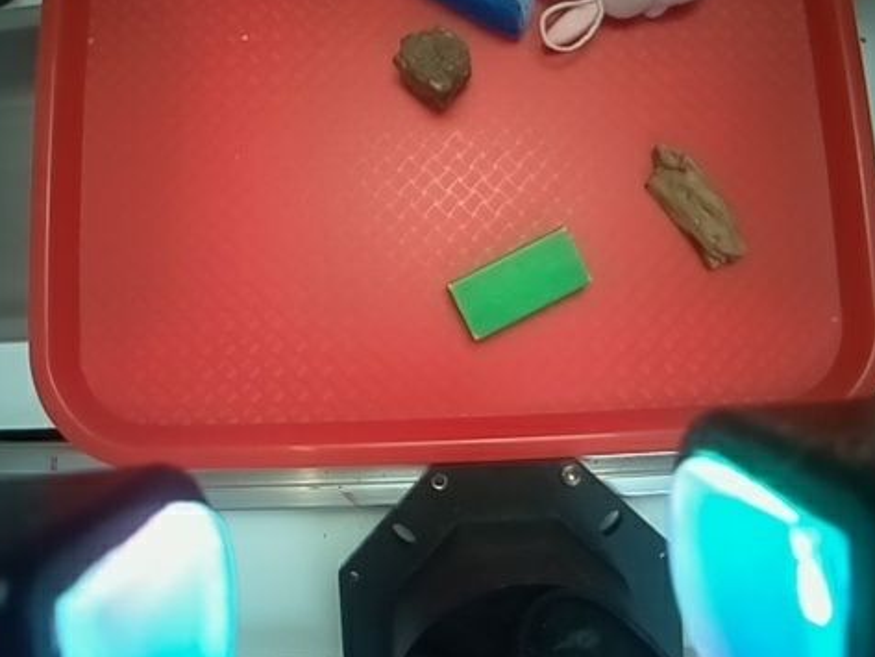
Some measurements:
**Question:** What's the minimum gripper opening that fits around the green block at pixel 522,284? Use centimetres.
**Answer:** 3.0 cm wide.

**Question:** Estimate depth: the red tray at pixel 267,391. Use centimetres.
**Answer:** 28.9 cm.

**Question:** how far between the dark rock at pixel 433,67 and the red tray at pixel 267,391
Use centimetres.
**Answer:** Straight line: 17.0 cm.

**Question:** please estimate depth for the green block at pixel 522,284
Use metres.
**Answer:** Looks like 0.288 m.

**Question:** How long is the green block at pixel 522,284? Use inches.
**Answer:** I make the green block at pixel 522,284 about 2.5 in.

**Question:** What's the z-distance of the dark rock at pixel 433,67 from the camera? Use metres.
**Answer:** Its depth is about 0.278 m.

